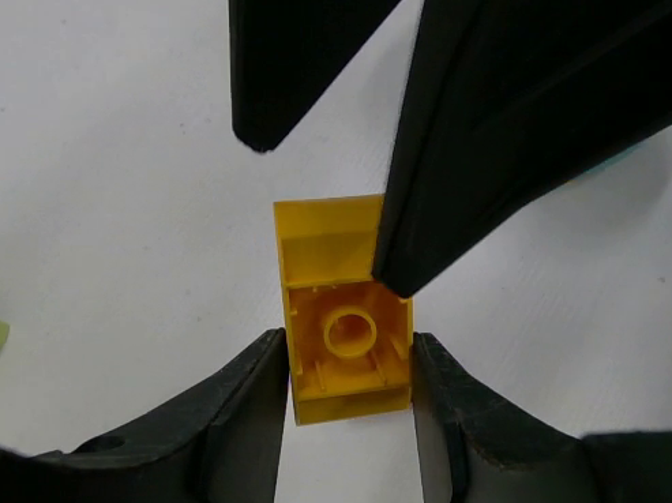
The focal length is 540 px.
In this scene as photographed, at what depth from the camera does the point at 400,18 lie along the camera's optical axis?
0.41m

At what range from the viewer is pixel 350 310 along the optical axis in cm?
13.0

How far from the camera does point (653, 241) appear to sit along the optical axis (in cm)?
33.0

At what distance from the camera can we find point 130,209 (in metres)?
0.37

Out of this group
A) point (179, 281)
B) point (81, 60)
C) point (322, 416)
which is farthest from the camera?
point (81, 60)

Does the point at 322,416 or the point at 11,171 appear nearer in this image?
the point at 322,416

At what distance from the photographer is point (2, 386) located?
0.34 m

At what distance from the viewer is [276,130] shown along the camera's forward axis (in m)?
0.15

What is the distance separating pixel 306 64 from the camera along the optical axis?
146 mm

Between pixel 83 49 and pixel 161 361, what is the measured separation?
25.8cm

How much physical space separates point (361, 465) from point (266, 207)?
6.95 inches

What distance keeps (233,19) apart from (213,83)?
0.942 feet

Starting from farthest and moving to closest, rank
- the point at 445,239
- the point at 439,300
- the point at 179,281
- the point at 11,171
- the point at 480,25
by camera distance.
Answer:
the point at 11,171
the point at 179,281
the point at 439,300
the point at 445,239
the point at 480,25

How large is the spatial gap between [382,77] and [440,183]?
32.8cm

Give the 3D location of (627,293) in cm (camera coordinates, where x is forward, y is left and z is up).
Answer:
(32.0, -18.2, -2.6)

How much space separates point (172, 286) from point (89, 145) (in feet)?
0.43

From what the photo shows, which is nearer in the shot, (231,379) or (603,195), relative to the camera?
(231,379)

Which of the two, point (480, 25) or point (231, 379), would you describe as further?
point (231, 379)

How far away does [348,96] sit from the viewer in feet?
1.29

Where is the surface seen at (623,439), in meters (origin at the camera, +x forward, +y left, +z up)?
(0.032, -0.018, -0.012)

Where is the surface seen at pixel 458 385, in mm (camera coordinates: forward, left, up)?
(99, -23, -25)

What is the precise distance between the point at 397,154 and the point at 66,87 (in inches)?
15.93

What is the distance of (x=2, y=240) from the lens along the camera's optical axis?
1.229ft
